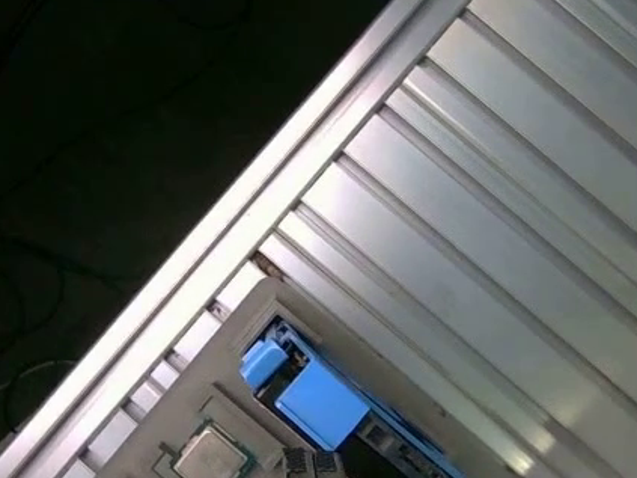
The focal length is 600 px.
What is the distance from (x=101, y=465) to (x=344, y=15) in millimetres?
1086

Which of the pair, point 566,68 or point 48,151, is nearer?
point 566,68

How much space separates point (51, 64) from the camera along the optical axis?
3.877 ft

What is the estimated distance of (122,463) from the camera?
0.342m

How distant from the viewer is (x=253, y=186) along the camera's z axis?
36.5cm

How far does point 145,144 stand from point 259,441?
95.8 centimetres

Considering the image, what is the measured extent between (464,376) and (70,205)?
101.0cm

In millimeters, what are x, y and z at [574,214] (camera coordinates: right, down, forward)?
(157, -15, 378)

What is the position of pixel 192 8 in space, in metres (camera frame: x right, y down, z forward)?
(-0.261, -0.474, 1.212)

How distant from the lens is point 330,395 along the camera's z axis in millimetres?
204

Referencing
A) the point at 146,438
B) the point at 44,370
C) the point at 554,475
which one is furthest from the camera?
the point at 44,370

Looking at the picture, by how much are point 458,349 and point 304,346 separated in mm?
183

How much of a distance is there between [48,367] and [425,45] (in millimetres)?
1057

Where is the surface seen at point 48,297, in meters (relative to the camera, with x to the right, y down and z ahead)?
(-0.544, 0.119, 1.161)

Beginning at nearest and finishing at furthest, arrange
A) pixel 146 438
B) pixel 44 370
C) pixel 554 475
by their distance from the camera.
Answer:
pixel 146 438 < pixel 554 475 < pixel 44 370

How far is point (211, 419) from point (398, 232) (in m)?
0.157

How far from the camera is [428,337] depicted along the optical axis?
0.368 m

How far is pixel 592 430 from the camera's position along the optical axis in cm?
37.1

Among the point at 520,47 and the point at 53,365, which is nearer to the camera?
the point at 520,47

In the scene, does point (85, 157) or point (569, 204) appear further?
point (85, 157)

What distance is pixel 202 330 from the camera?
0.357 meters

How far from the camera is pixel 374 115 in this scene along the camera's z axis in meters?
0.373

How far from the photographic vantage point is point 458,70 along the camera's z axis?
1.244 ft
